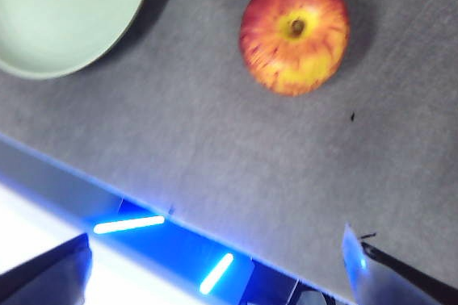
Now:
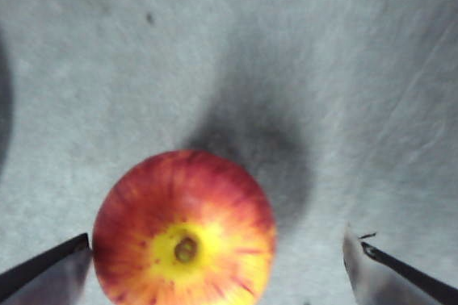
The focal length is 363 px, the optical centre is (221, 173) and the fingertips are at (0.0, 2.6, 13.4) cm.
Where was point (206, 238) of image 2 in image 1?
[311, 20]
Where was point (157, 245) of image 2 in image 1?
[282, 20]
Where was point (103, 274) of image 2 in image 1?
[248, 34]
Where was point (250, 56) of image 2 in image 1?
out of view
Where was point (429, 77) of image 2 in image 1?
out of view
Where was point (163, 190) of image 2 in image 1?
out of view
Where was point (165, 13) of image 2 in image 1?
out of view
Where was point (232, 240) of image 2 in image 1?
[327, 20]
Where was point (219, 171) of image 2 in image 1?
out of view
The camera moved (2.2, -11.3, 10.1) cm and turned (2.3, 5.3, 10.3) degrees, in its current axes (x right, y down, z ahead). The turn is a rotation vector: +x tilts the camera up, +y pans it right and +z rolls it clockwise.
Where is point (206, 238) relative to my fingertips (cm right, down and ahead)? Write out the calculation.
Same point in image 1: (311, 20)
Lens distortion: small
Without the rotation = (311, 20) rotated by (-2.3, -5.3, -10.3) degrees = (249, 29)
Parallax in y = 29 - 238 = -209 px
Pixels from centre = 29 - 173 = -144 px
Depth = (focal length × move down - pixels from centre × move ahead) / parallax = (363 × (-11.3) - (-144) × 10.1) / (-209) = (-4101.9 - (-1454.4)) / (-209) = -2647.5 / (-209) = 12.7 cm
Right of the camera = (x - centre x) × depth / focal length = (206 - 221) × 12.7 / 363 = -0.5 cm
Down from the camera = (y - centre y) × depth / focal length = (238 - 173) × 12.7 / 363 = 2.3 cm
Offset = (right, down, depth) - fingertips = (-0.5, 2.3, 12.7) - (0.0, 2.6, 13.4) = (-0.5, -0.3, -0.7) cm
Between the fingers? yes
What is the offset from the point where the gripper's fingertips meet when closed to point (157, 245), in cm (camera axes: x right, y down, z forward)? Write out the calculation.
Same point in image 1: (282, 20)
Lens distortion: small
Without the rotation = (282, 20) rotated by (-2.3, -5.3, -10.3) degrees = (221, 33)
Parallax in y = 33 - 245 = -212 px
Pixels from centre = 33 - 173 = -140 px
Depth = (focal length × move down - pixels from centre × move ahead) / parallax = (363 × (-11.3) - (-140) × 10.1) / (-212) = (-4101.9 - (-1414)) / (-212) = -2687.9 / (-212) = 12.7 cm
Right of the camera = (x - centre x) × depth / focal length = (157 - 221) × 12.7 / 363 = -2.2 cm
Down from the camera = (y - centre y) × depth / focal length = (245 - 173) × 12.7 / 363 = 2.5 cm
Offset = (right, down, depth) - fingertips = (-2.2, 2.5, 12.7) - (0.0, 2.6, 13.4) = (-2.2, -0.1, -0.7) cm
Between the fingers? maybe
